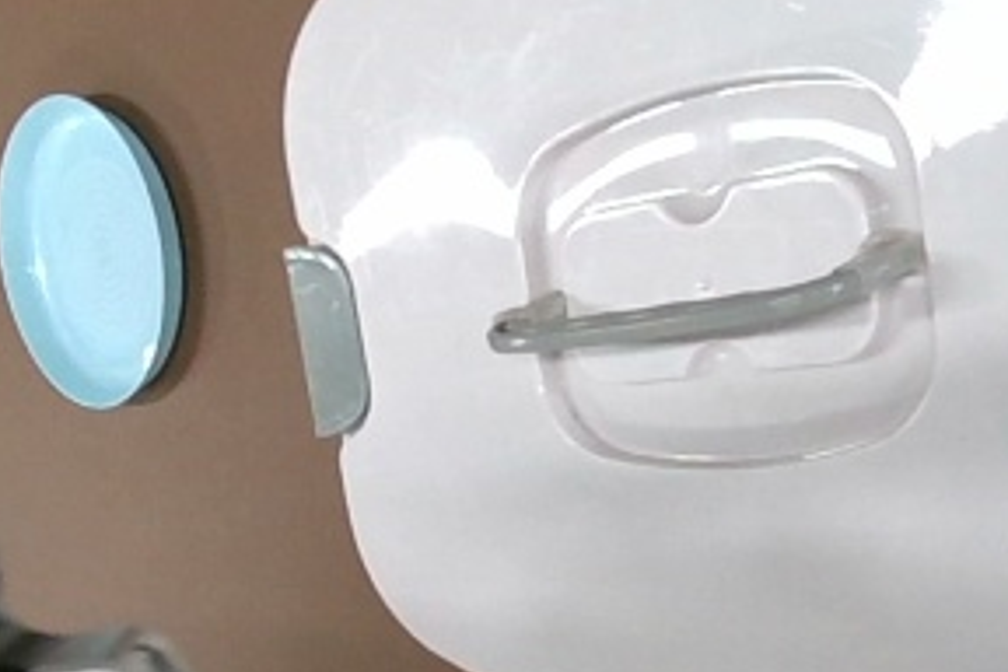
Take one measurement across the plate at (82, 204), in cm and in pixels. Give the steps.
Real size ≈ 18.4 cm
Opposite edges: (91, 103), (91, 407)
Apparent size = 407 - 103 = 304 px
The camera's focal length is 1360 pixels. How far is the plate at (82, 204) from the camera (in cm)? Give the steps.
Depth = focal length · real size / apparent size = 1360 · 18.4 / 304 = 82.3 cm
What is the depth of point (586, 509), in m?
0.402
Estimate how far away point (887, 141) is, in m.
0.318
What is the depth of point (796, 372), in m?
0.347
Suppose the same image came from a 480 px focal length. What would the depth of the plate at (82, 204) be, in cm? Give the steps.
Depth = focal length · real size / apparent size = 480 · 18.4 / 304 = 29.1 cm
